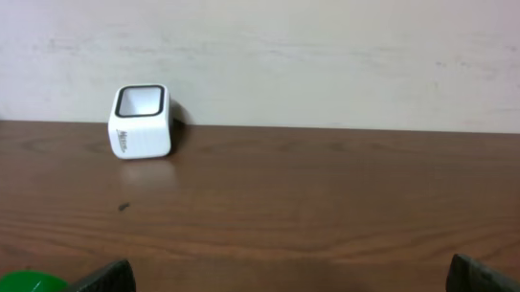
distance left right from fingers to the green lid @ (27,285) in millimetres? Roughly is fine. Spell it out.
Left by one hundred seventy-six millimetres
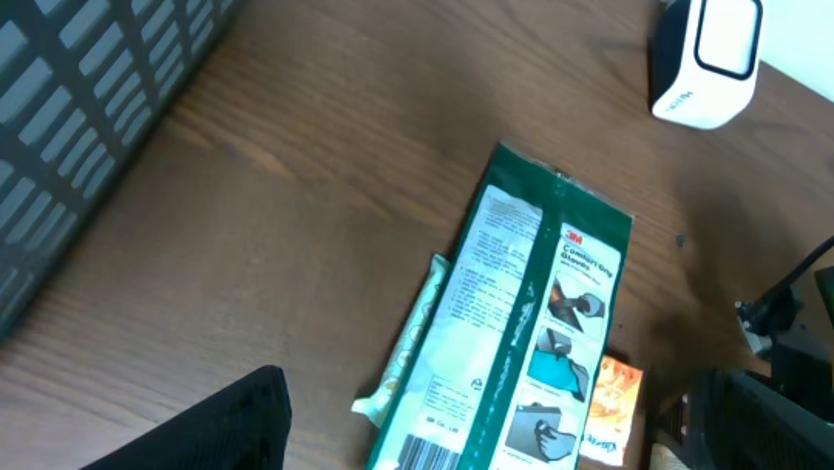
distance left right from fingers to the packet @ (371,407) in millimetres? Roughly is fine. Spell it out.
Left by eighty-three millimetres
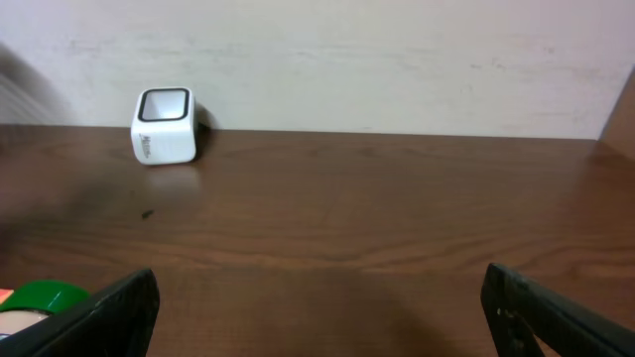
distance left right from fingers to the green lid @ (47,296) in millimetres? Roughly is fine. Spell it out.
Left by one hundred seventy-six millimetres
